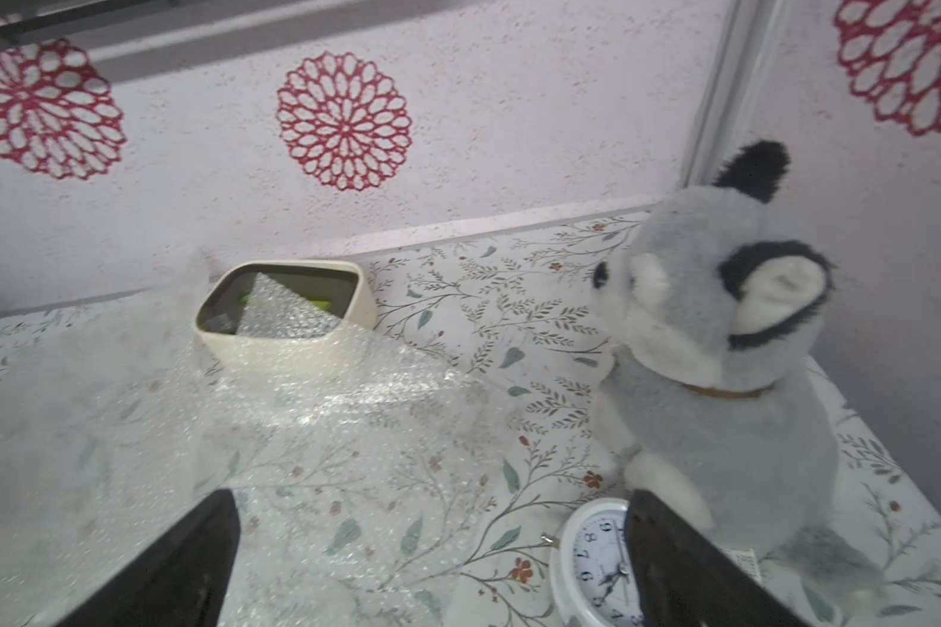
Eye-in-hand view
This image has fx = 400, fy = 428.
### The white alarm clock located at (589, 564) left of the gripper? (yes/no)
no

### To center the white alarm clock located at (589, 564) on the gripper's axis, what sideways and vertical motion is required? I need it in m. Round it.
Go 0.11 m right and 0.19 m down.

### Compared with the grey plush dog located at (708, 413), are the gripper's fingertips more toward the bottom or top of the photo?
The gripper's fingertips are nearer the bottom of the photo than the grey plush dog located at (708, 413).

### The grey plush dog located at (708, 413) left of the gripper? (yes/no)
no

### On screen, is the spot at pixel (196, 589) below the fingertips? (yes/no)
Yes.

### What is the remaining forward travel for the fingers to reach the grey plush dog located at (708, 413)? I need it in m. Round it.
0.12 m or so.

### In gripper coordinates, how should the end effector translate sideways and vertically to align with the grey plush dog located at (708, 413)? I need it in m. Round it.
Move 0.17 m right and 0.08 m down.

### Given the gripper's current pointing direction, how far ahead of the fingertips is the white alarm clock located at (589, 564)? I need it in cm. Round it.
10 cm forward.

